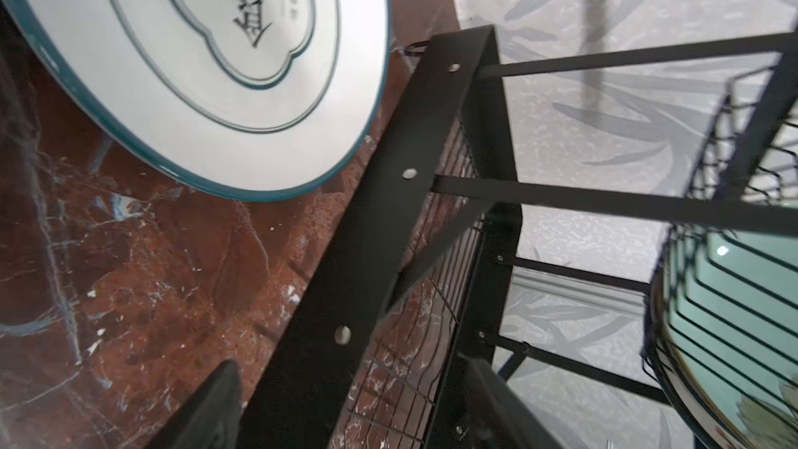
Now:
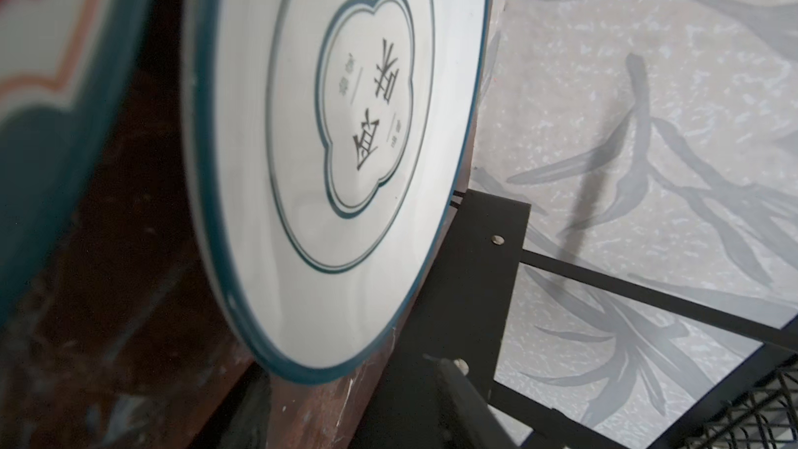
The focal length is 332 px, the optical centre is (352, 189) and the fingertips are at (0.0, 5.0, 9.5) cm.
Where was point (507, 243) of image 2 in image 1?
[463, 67]
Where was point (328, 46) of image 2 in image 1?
out of view
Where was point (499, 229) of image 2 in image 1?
[458, 58]
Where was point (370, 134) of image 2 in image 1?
[256, 14]
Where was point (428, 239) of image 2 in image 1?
[374, 87]
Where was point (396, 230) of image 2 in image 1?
[337, 89]
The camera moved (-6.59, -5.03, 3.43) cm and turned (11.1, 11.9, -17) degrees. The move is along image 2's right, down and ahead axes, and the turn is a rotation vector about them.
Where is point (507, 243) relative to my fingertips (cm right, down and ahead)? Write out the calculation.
Match in image 1: (463, 67)
Lens distortion: small
With the camera's turn undone = (463, 67) rotated by (-11.1, -11.9, 17) degrees = (407, 164)
Parallax in x = 407 - 507 = -100 px
Pixels from centre = 407 - 352 = 55 px
Depth = (focal length * move right - pixels from centre * move ahead) / parallax = (332 * (-6.59) - 55 * 3.43) / (-100) = (-2187.88 - 188.65) / (-100) = -2376.53 / (-100) = 23.8 cm
Right of the camera: about 11.1 cm
Down from the camera: about 3.7 cm
Offset = (right, down, depth) - fingertips = (11.1, 3.7, 23.8) - (0.0, 5.0, 9.5) = (11.1, -1.3, 14.3) cm
Between the fingers? no
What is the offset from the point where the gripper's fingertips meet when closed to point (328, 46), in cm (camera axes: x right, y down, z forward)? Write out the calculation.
Match in image 1: out of view, so can't triangulate
Depth: about 10.0 cm
Right of the camera: about -0.7 cm
Down from the camera: about -4.0 cm
Offset = (right, down, depth) - fingertips = (-0.7, -4.0, 10.0) - (0.0, 5.0, 9.5) = (-0.7, -9.0, 0.5) cm
Between the fingers? no
